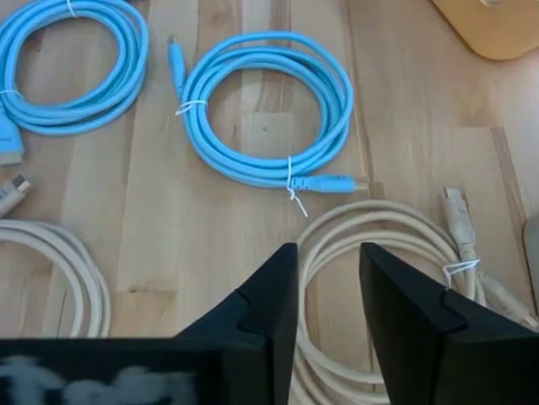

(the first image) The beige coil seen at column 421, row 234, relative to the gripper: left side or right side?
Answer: right
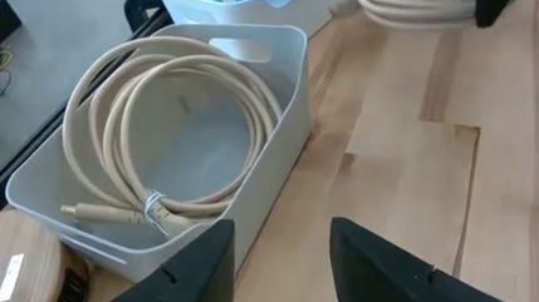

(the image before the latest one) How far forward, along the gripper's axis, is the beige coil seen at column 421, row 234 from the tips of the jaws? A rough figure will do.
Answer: 15 cm
